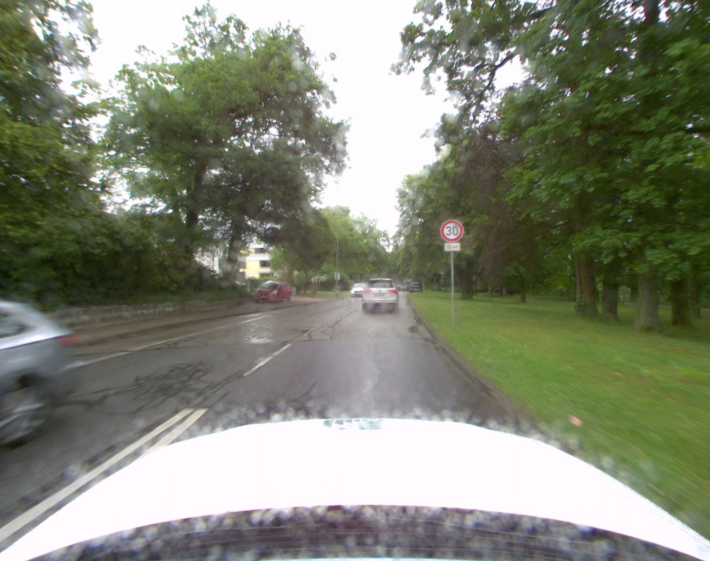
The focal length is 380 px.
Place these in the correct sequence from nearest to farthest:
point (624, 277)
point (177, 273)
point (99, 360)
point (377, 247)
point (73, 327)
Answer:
1. point (73, 327)
2. point (99, 360)
3. point (624, 277)
4. point (177, 273)
5. point (377, 247)

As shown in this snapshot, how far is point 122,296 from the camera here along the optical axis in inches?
570

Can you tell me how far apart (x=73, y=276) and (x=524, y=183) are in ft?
48.1

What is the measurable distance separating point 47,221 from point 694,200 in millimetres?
17690

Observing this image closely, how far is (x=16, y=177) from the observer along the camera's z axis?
1103 centimetres

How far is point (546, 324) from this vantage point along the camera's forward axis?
11.6 m

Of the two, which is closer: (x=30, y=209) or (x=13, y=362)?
(x=13, y=362)

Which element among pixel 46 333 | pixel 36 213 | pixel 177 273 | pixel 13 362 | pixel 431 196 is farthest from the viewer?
pixel 431 196

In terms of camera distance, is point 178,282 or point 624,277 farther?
point 178,282

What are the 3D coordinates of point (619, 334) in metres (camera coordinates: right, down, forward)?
(6.75, 1.35, 9.79)

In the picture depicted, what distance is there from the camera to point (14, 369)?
11.3 ft

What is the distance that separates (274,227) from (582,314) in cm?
1987

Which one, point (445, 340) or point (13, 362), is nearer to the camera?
point (13, 362)

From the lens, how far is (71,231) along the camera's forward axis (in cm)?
1120

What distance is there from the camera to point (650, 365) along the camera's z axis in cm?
556

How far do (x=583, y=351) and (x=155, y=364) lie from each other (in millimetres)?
7582

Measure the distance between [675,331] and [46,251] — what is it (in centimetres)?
1967

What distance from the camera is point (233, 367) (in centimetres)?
639

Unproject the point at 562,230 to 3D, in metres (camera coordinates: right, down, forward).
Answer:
(9.85, -2.35, 18.13)

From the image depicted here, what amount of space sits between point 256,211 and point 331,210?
58677 millimetres

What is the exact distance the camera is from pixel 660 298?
11.2m

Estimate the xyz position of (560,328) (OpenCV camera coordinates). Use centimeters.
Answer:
(553, 128, 1032)

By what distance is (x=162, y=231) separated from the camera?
65.7 ft
